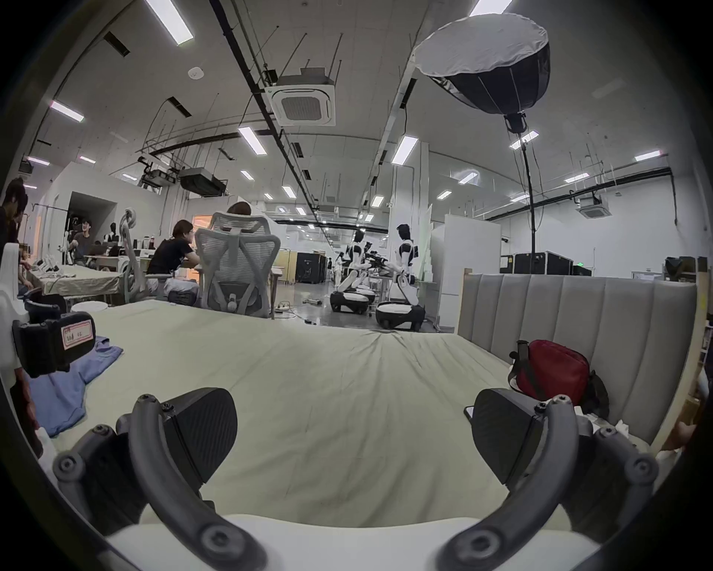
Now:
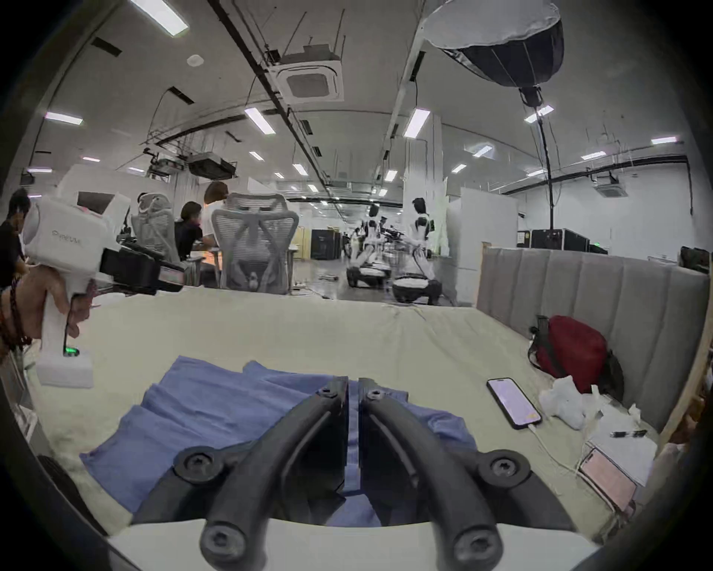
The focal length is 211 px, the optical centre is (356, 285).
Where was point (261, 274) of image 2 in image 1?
[241, 296]
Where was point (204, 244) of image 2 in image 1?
[190, 261]
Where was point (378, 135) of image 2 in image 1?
[367, 161]
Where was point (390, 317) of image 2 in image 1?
[369, 344]
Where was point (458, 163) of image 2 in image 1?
[443, 190]
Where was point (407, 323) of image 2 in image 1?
[387, 350]
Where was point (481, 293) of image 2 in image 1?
[462, 319]
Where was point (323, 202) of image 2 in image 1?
[310, 225]
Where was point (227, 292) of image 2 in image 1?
[203, 313]
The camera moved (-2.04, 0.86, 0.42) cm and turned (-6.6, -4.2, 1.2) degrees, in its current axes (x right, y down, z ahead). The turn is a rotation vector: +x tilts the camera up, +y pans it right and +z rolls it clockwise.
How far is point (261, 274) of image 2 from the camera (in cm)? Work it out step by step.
Same point in image 1: (241, 296)
Lens distortion: too large to triangulate
Estimated depth ≈ 121.7 cm
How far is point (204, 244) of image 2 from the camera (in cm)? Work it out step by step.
Same point in image 1: (190, 261)
Lens distortion: too large to triangulate
Estimated depth ≈ 160.0 cm
